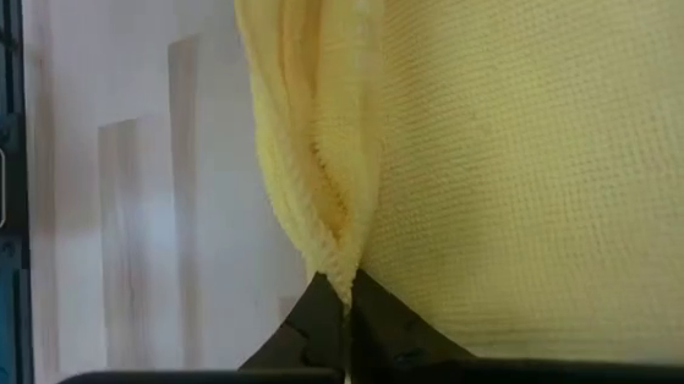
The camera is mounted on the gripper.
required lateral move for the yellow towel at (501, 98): right
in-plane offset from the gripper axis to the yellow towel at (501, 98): 4.3 centimetres to the right, 4.9 centimetres up
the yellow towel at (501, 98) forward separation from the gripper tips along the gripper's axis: 1.0 centimetres
